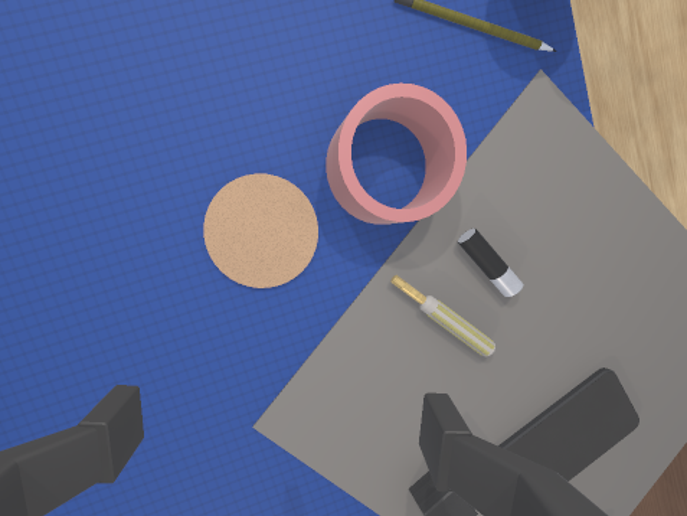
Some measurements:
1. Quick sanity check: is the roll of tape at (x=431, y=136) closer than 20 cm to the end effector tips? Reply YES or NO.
NO.
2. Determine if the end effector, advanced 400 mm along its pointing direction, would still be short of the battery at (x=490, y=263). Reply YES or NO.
NO.
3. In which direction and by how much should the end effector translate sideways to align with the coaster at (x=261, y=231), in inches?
1.2 left
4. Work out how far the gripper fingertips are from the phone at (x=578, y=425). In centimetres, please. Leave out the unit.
34.7
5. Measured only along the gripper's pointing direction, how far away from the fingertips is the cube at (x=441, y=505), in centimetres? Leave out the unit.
13.3
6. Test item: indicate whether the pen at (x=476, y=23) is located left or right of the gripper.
right
